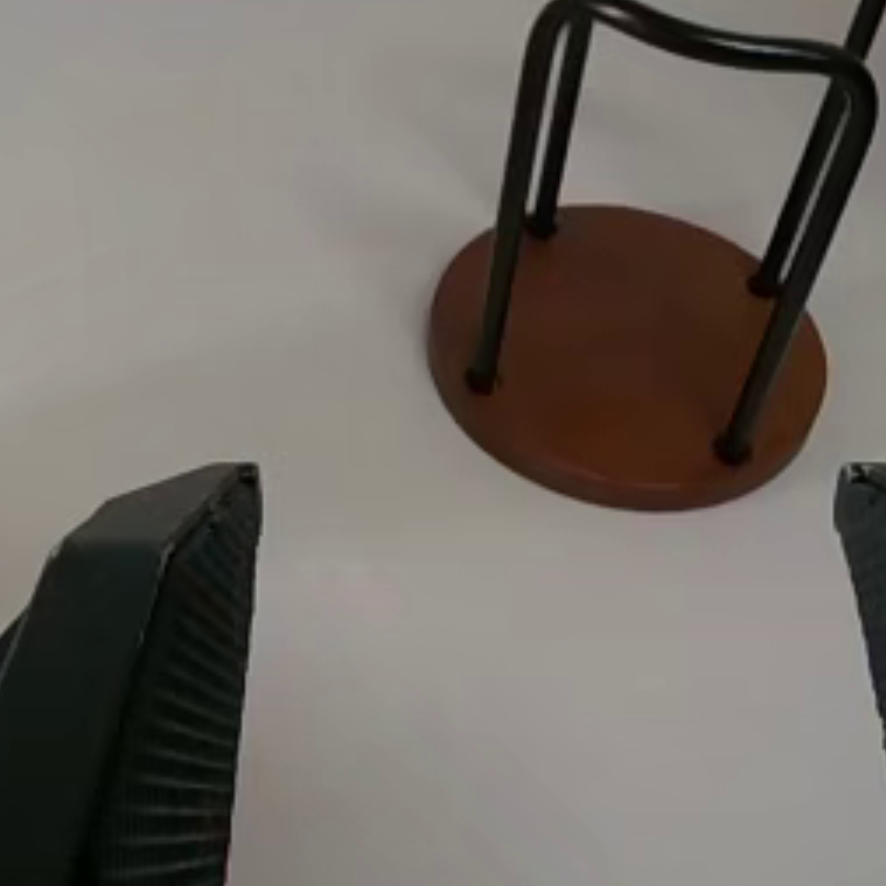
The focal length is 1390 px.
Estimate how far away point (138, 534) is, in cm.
8.1
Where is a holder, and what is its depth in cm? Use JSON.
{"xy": [590, 393], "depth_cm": 35.2}
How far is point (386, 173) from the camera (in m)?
0.415
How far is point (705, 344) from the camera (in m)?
0.365
